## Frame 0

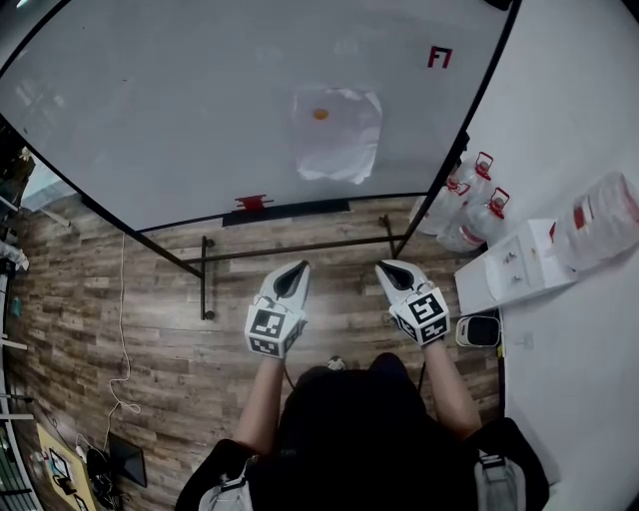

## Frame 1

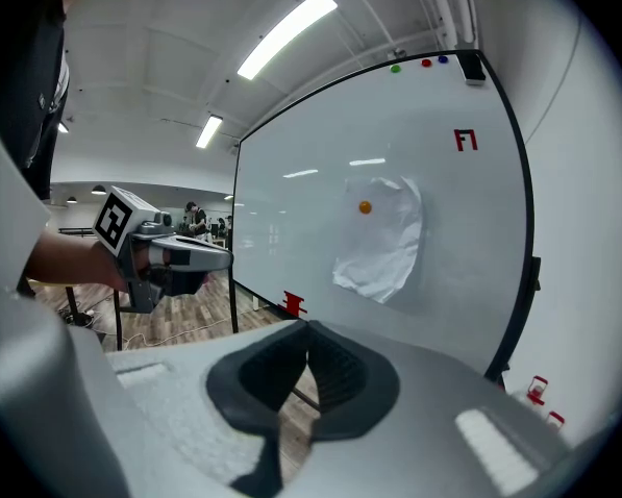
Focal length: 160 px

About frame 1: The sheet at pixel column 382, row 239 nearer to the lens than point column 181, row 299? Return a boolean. true
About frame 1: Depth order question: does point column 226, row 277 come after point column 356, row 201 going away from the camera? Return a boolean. true
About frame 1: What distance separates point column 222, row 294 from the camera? Measured from the camera, point column 222, row 294 is 251 cm away.
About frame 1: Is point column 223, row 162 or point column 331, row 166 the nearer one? Checking point column 223, row 162 against point column 331, row 166, the one with less depth is point column 331, row 166.
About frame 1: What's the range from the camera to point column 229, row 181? Point column 229, row 181 lies at roughly 425 cm from the camera.
